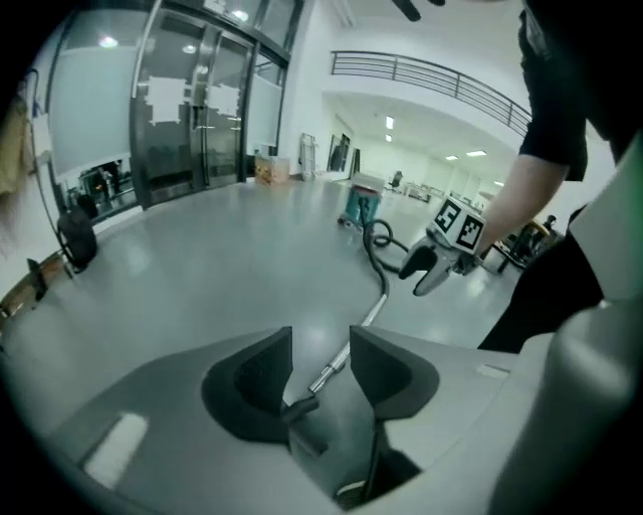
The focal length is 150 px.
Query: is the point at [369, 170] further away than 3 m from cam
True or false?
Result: true
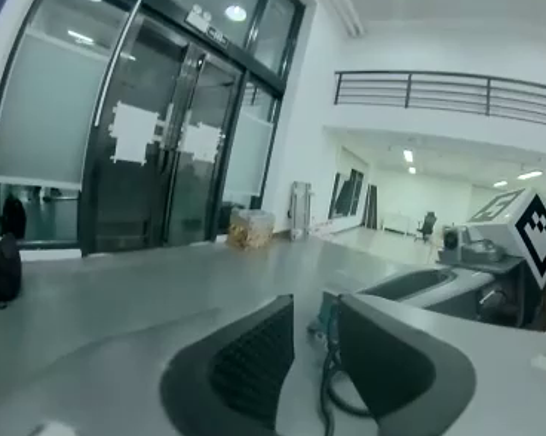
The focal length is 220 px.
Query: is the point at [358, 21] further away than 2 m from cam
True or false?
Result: true
